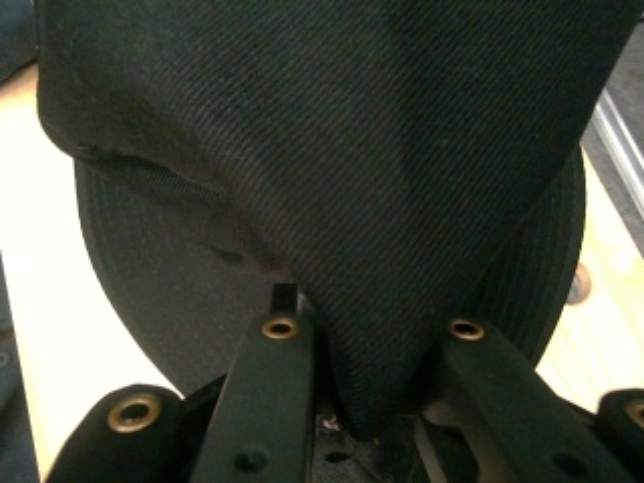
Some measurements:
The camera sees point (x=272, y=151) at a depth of 7 centimeters.
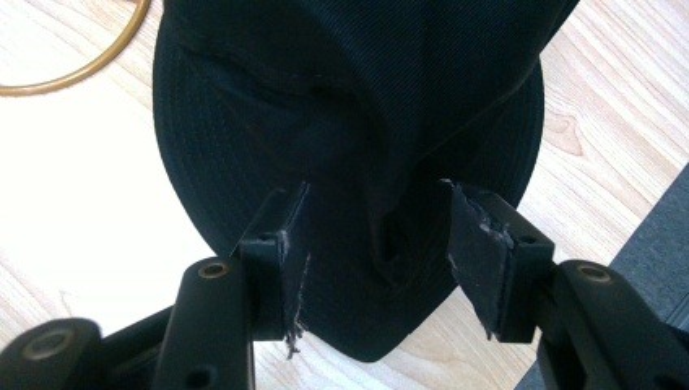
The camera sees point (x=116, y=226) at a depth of 21 centimeters.
